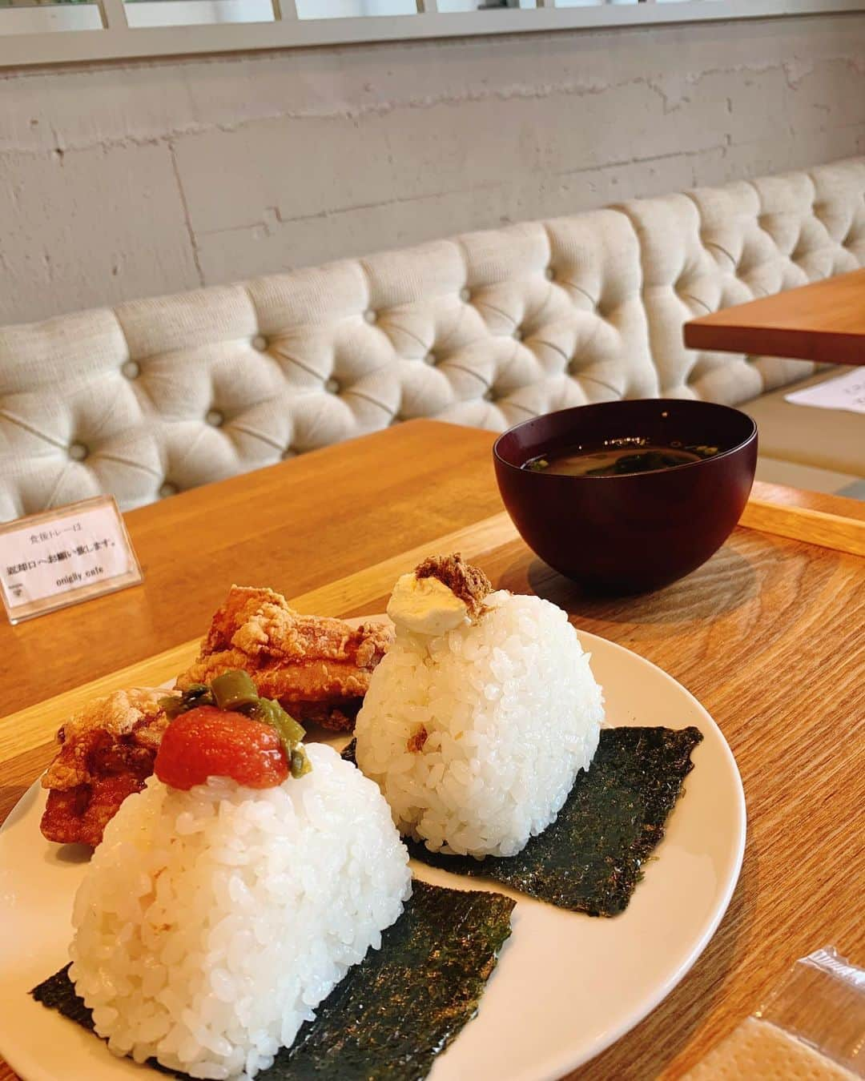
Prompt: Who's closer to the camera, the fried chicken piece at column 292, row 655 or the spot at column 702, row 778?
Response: The spot at column 702, row 778 is in front.

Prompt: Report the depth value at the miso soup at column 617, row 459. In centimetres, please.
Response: It's 56.9 centimetres away.

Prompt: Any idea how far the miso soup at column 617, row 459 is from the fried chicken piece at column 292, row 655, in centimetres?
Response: About 16.4 centimetres, straight-line.

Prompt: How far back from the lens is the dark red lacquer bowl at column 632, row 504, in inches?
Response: Estimated at 20.3 inches.

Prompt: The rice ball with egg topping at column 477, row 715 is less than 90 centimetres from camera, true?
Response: yep

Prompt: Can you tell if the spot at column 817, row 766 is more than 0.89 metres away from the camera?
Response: nope

